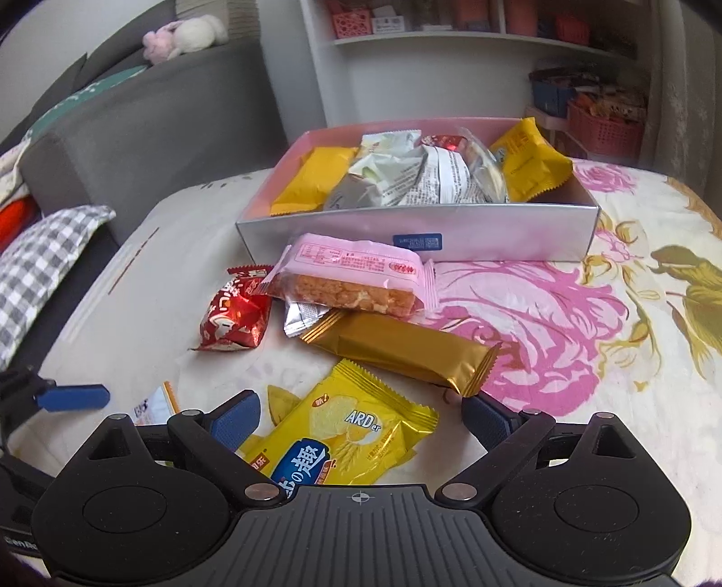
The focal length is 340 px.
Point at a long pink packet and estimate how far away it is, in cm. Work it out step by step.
Pixel: (369, 276)
Edge pixels: (344, 308), (353, 241)
Span in the image = √((353 - 344)² + (308 - 241)²) = 68 px
Actual span ≈ 4.0 cm
Distance = focal length · actual span / span in the image = 340 · 4.0 / 68 = 20.0 cm
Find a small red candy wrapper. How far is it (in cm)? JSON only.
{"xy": [234, 323], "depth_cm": 18.7}
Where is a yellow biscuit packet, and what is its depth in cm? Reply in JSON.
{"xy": [352, 429], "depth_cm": 13.6}
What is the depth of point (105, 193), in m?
0.390
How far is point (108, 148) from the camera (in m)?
0.376
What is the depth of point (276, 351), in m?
0.199
